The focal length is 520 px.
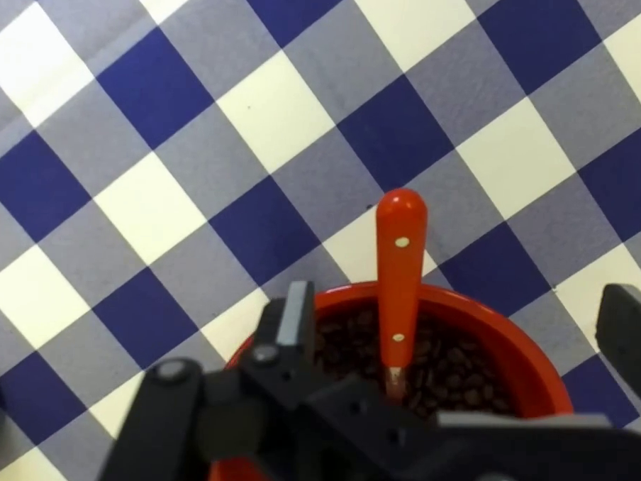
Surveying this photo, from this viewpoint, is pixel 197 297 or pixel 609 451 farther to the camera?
pixel 197 297

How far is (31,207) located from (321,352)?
6.53 inches

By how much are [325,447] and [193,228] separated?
0.633ft

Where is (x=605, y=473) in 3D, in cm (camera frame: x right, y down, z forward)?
(4.7, 3.8, 8.2)

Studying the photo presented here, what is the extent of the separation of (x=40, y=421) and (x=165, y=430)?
0.26 m

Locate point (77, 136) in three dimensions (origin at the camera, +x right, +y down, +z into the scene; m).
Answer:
(-0.120, -0.052, 0.266)

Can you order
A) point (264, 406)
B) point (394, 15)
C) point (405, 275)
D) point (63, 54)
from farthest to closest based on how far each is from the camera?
point (63, 54)
point (394, 15)
point (405, 275)
point (264, 406)

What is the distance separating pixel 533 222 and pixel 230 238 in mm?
152

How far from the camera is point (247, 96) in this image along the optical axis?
25.3 centimetres

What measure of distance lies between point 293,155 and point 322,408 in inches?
7.12

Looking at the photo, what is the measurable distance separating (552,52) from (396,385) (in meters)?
0.17

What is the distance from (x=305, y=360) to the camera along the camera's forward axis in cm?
11.3

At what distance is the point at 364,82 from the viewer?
0.25 metres

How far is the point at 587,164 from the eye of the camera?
0.24 meters

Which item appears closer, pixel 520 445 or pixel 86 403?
pixel 520 445

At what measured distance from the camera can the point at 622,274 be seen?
0.25 m

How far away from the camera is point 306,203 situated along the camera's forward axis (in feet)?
0.86

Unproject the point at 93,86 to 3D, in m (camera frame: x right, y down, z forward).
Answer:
(-0.109, -0.075, 0.260)

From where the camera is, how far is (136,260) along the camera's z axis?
277mm

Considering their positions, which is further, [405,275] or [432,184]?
[432,184]

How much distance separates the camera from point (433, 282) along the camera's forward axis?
0.26m

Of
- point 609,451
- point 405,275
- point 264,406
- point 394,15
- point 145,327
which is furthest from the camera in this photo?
point 145,327

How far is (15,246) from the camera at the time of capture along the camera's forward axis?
28.3 cm
